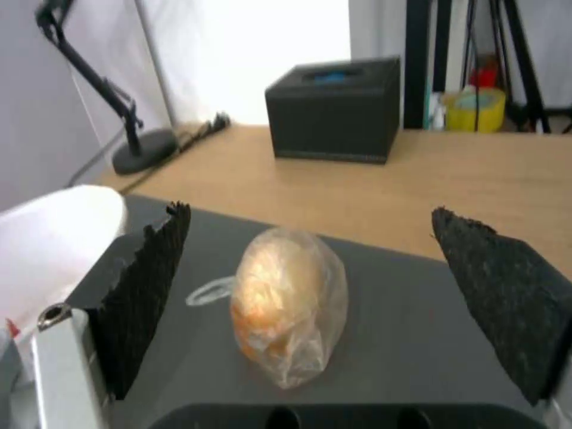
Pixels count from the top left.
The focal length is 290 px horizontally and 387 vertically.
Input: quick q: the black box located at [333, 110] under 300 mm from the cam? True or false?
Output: false
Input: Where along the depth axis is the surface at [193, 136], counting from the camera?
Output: Roughly 682 mm from the viewpoint.
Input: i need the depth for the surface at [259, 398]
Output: The depth is 233 mm.
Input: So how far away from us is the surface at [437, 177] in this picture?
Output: I'd say 400 mm.
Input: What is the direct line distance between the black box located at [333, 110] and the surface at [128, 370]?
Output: That's roughly 420 mm.
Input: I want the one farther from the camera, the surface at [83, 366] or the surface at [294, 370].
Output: The surface at [294, 370] is more distant.
